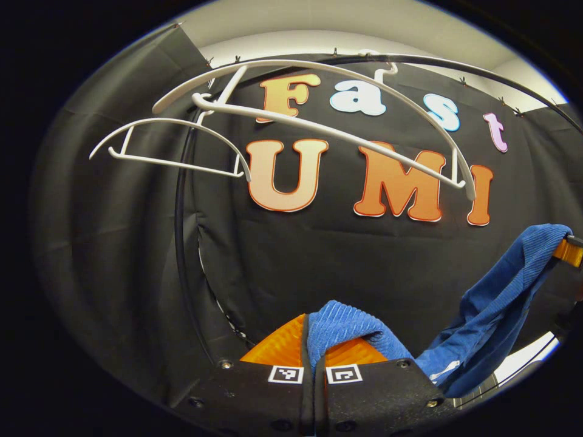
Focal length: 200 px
Q1. Please compare the point at (379, 363) and the point at (448, 298) and say which is nearer to the camera.
A1. The point at (379, 363)

Q2. So how far away from us is the point at (259, 187) in this picture? A rough figure will do.
A2. Approx. 733 mm

Q3. How far is the point at (300, 142) from where the picture was taken? A rough figure will do.
A3. Approx. 681 mm

Q4. What distance is the point at (432, 186) from the camera at? A rough figure will do.
A4. Approx. 586 mm

Q5. Report the depth value at the point at (273, 363). A rough figure will do.
A5. Approx. 73 mm

Q6. Report the point-to-point distance between the point at (300, 142) and the point at (379, 363). A rough figure will do.
A6. Approx. 739 mm

Q7. Depth estimate for the point at (260, 271), please. A rough figure will do.
A7. Approx. 765 mm

